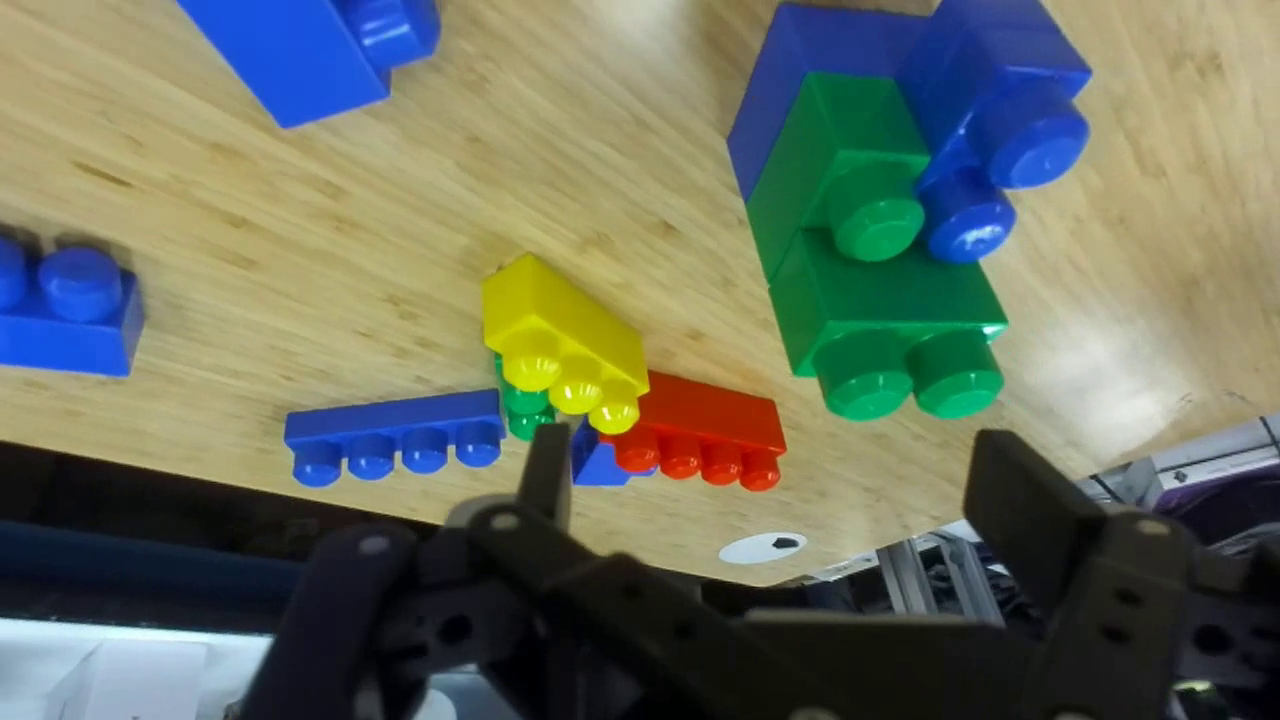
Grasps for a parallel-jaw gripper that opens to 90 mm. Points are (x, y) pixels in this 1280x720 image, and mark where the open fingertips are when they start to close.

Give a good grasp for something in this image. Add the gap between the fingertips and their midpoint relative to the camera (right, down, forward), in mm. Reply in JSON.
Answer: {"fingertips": [[479, 360], [615, 306]], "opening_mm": 77, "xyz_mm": [-46, -14, 357]}

